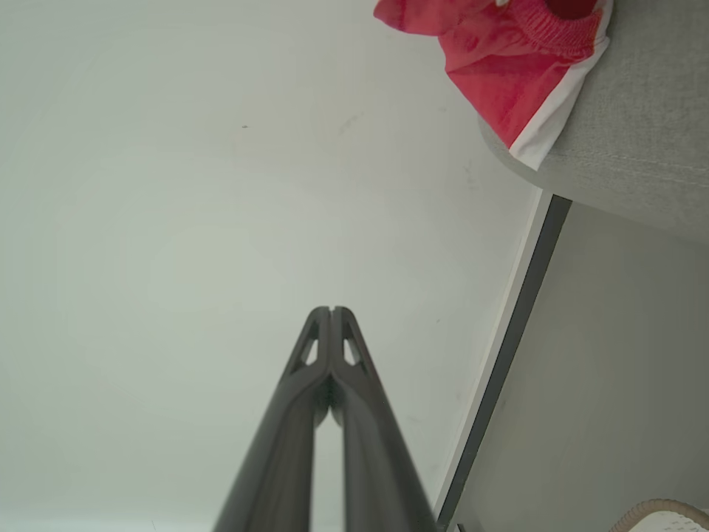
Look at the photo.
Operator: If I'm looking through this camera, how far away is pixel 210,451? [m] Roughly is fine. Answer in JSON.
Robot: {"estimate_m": 0.82}
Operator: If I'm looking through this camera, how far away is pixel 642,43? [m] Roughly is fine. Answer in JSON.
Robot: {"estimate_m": 0.18}
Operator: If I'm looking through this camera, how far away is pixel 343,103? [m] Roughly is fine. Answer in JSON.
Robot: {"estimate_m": 0.59}
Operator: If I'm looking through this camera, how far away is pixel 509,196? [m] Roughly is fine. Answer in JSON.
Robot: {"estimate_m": 0.68}
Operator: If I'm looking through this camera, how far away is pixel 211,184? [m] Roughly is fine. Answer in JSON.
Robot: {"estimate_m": 0.61}
